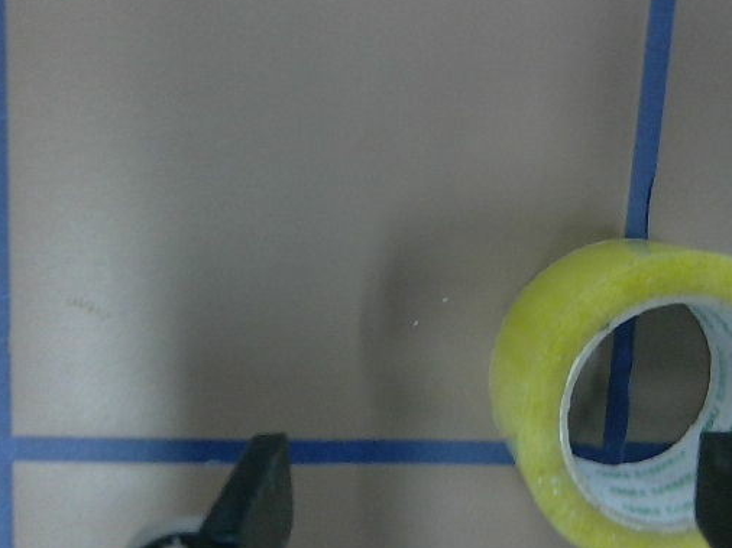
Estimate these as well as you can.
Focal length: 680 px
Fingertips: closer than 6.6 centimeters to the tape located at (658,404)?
no

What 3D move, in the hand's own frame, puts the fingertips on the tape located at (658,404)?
right: 7.5 centimeters; down: 3.4 centimeters; forward: 11.8 centimeters

